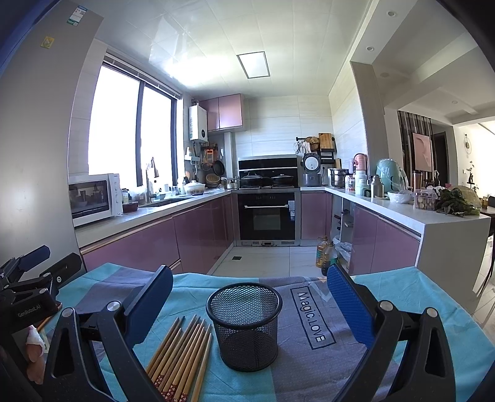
From where the camera stands, is the microwave or the oven at <269, 214> closer?
the microwave
Could you tell me the width of the oven at <269, 214>?
around 0.84 meters
What is the true 3D distance from the microwave at <95, 196> to the oven at <269, 214>?
around 1.97 meters
